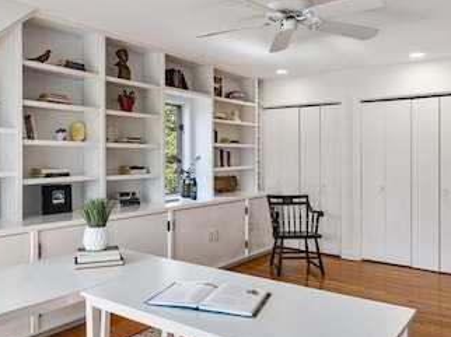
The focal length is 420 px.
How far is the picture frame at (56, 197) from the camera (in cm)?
341.6
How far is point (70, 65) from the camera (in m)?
3.416
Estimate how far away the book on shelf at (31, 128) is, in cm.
323.6
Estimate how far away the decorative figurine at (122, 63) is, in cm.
390.1
